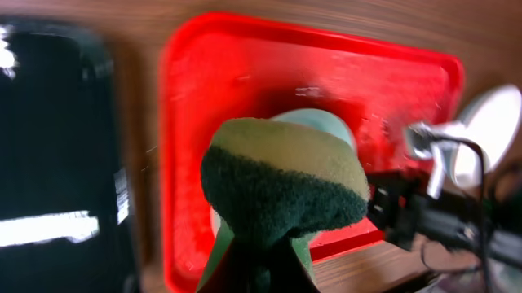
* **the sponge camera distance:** 7 cm
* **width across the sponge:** 5 cm
